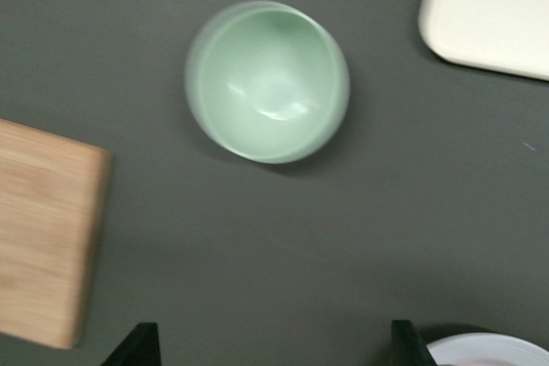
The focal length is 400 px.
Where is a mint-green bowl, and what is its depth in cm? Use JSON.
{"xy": [268, 75], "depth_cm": 39.8}
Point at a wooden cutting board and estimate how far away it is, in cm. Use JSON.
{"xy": [37, 181], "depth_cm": 42.6}
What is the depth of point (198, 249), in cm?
43.8
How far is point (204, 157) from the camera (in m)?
0.42
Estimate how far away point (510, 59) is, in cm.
37.3
